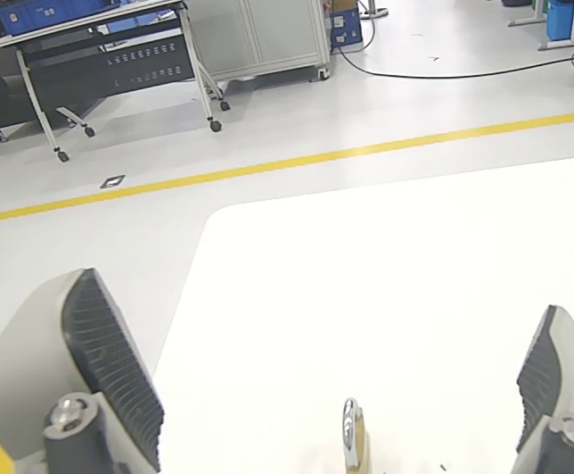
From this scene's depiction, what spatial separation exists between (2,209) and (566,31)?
3.452 m

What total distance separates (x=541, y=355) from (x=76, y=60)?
3.055m

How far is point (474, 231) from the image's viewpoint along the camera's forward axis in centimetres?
41.3

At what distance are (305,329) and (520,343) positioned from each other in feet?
0.572

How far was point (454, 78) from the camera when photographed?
254.8 centimetres

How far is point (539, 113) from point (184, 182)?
5.826 feet

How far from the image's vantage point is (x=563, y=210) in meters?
0.406

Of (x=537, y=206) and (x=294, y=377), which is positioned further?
(x=537, y=206)

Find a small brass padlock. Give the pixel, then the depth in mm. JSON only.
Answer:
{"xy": [356, 454], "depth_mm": 230}

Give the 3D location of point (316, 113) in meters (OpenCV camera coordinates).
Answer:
(0.179, -0.718, 2.591)

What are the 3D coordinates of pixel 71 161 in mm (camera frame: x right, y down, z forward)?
(-1322, -461, 2823)

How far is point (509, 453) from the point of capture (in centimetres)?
24.3

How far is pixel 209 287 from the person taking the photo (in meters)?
0.438

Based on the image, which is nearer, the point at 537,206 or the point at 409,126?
the point at 537,206

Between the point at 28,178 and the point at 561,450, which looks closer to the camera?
the point at 561,450

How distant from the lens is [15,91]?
303.9 centimetres

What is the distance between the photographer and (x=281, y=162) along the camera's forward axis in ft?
7.241

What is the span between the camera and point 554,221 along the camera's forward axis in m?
0.395
